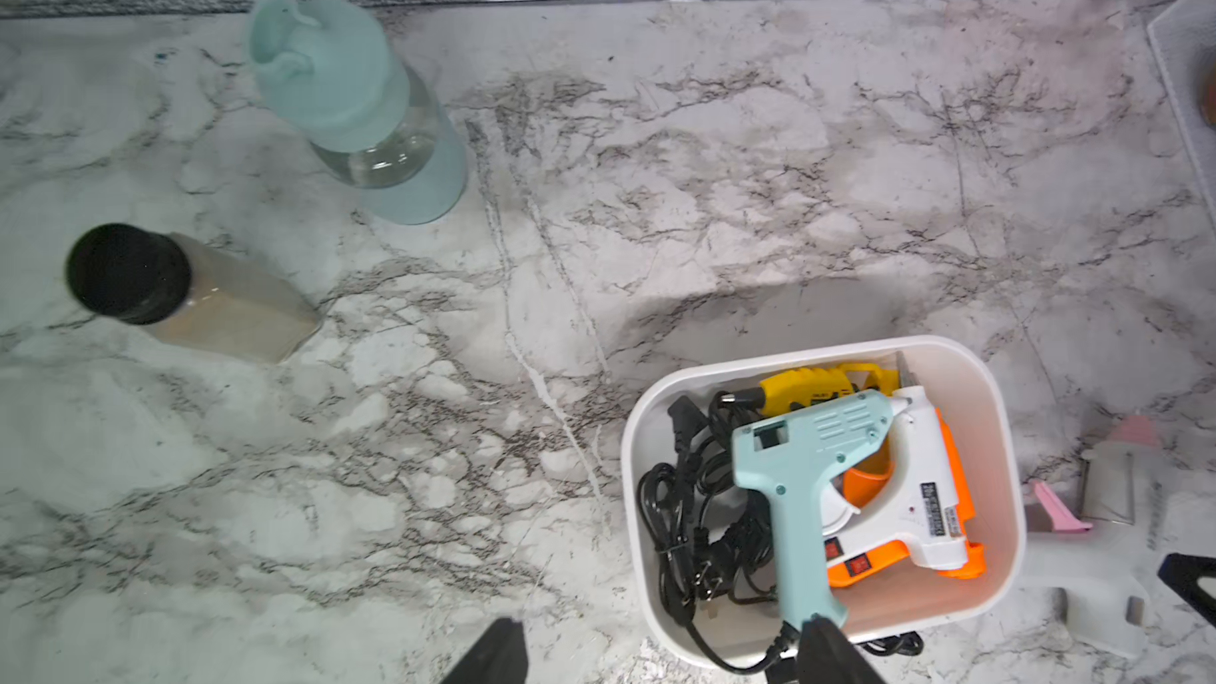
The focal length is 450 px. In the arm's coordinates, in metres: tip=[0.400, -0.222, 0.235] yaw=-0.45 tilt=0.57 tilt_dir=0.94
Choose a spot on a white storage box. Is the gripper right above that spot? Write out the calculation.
White storage box: pixel (903, 599)
Spot straight below the gripper: (617, 492)
Gap right in the image: about 0.176 m
Gap up in the image: about -0.057 m
Image right, in the arm's axes = (cos(yaw), sin(yaw)) = (cos(-0.45), sin(-0.45)) = (0.900, -0.435)
Image up, in the arm's axes = (-sin(yaw), cos(yaw)) = (0.435, 0.900)
Move = gap right * image right + gap up * image up = 0.176 * (0.900, -0.435) + (-0.057) * (0.435, 0.900) = (0.134, -0.128) m
Goal = tip + move = (0.400, -0.222) + (0.134, -0.128) = (0.534, -0.350) m
Length of the move = sqrt(0.134^2 + (-0.128)^2) = 0.185 m
Lined up (within 0.02 m)? 0.185 >= 0.02, so no
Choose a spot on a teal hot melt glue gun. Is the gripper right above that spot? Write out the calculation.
Teal hot melt glue gun: pixel (792, 451)
Spot straight below the gripper: (617, 492)
Gap right in the image: about 0.098 m
Gap up in the image: about 0.030 m
Image right, in the arm's axes = (cos(yaw), sin(yaw)) = (cos(-0.45), sin(-0.45)) = (0.900, -0.435)
Image up, in the arm's axes = (-sin(yaw), cos(yaw)) = (0.435, 0.900)
Move = gap right * image right + gap up * image up = 0.098 * (0.900, -0.435) + 0.030 * (0.435, 0.900) = (0.101, -0.016) m
Goal = tip + move = (0.400, -0.222) + (0.101, -0.016) = (0.501, -0.238) m
Length of the move = sqrt(0.101^2 + (-0.016)^2) = 0.102 m
Lined up (within 0.02 m)? 0.102 >= 0.02, so no
